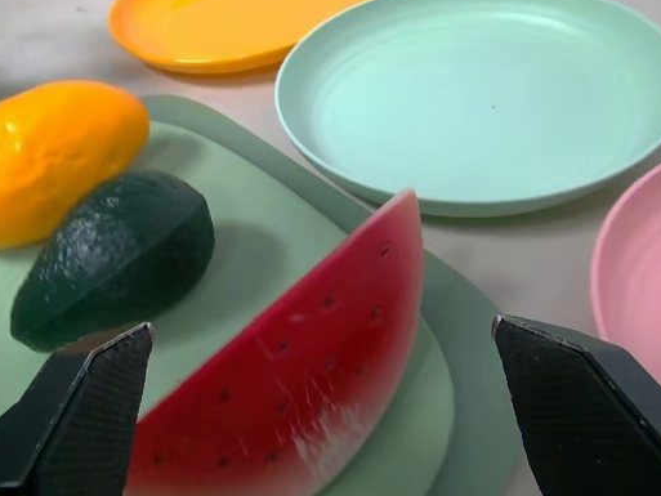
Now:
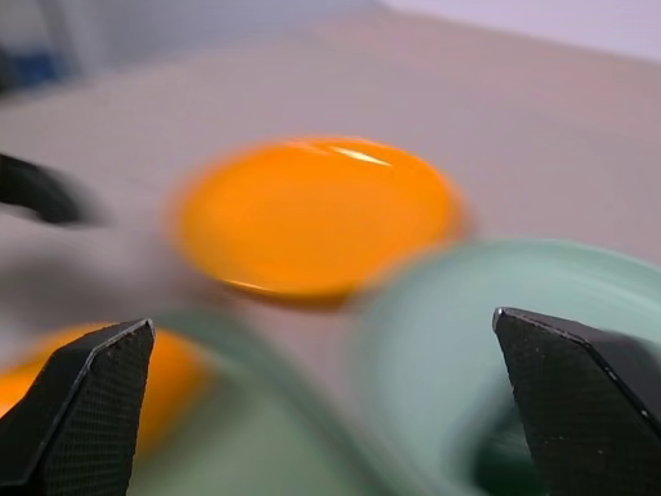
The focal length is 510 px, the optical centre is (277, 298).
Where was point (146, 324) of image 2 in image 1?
on the gripper
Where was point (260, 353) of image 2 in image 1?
[190, 115]
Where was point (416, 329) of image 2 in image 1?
[325, 70]
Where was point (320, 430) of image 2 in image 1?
[242, 156]
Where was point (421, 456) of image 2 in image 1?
[324, 154]
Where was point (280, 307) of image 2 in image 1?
[206, 80]
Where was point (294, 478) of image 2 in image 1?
[221, 190]
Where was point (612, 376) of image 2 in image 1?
on the gripper
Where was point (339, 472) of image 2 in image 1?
[258, 179]
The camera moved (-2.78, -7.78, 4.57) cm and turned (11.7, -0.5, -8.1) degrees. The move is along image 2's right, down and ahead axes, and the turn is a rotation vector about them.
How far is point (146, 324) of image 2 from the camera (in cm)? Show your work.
In image 1: it moves with the camera, so can't triangulate
Estimated depth: about 10.1 cm
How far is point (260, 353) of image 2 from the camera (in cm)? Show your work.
In image 1: (190, 115)
Lens distortion: small
Without the rotation = (190, 115) rotated by (-11.7, 0.5, 8.1) degrees = (217, 216)
Shift in y = 216 - 353 = -137 px
Pixels from centre = 216 - 298 = -82 px
Depth = (focal length * move down - pixels from centre * move ahead) / shift = (510 * (-7.78) - (-82) * 4.57) / (-137) = (-3967.8 - (-374.74)) / (-137) = -3593.06 / (-137) = 26.2 cm
